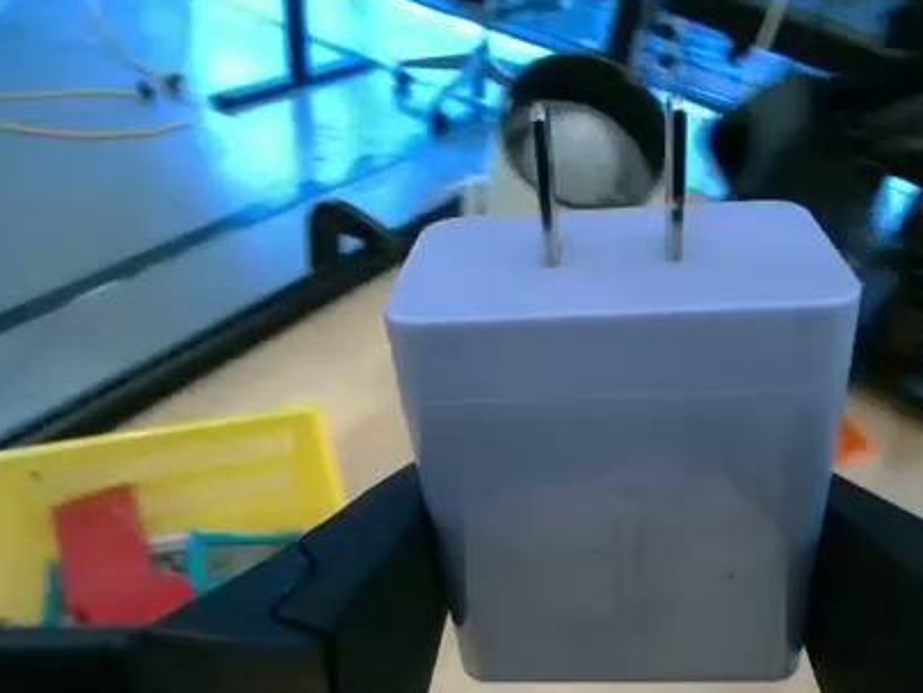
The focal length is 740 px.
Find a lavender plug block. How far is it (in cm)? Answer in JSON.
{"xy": [620, 433], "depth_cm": 7.7}
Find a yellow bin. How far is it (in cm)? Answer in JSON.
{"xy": [149, 499], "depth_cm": 37.2}
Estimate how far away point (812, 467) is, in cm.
7.8
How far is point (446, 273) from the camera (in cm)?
7.9
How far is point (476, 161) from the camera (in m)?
2.641
